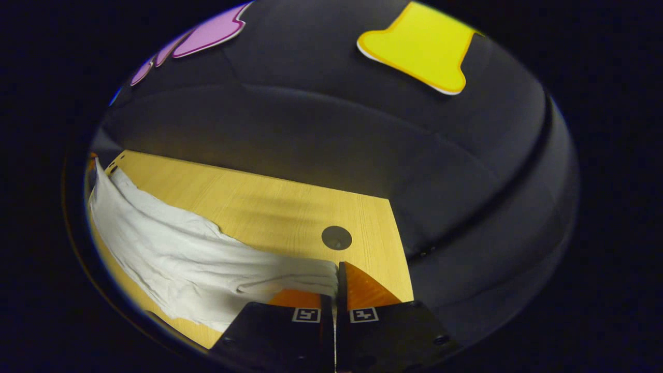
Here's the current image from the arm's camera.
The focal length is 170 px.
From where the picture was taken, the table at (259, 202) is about 11.7 inches away.
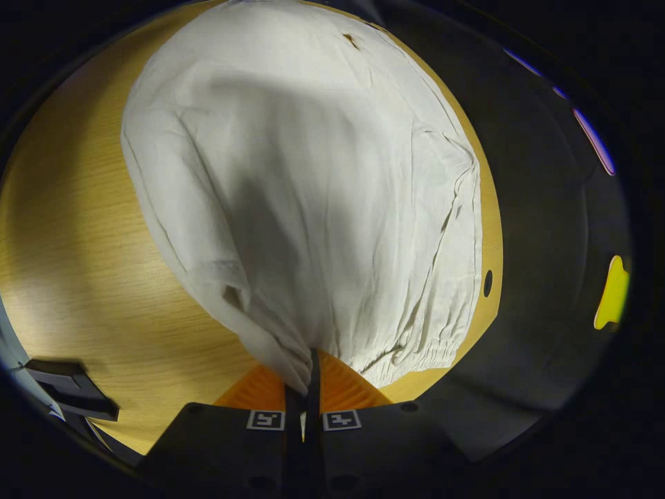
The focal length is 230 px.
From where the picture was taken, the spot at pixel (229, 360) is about 4.4 inches away.
